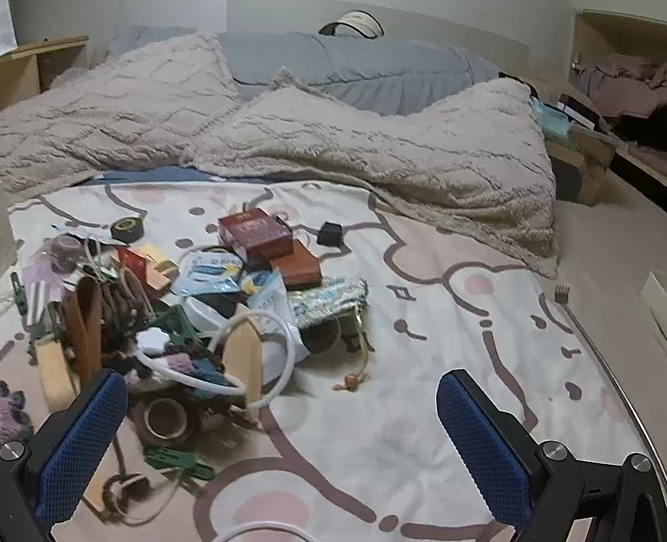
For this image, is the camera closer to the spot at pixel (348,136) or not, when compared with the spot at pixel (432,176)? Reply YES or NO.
NO
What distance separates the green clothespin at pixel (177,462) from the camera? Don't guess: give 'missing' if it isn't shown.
19.6 cm
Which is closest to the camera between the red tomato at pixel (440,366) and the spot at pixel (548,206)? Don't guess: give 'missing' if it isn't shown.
missing
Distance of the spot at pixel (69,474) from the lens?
5.9 cm
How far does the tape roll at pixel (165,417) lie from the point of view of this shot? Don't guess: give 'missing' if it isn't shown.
21.9 cm
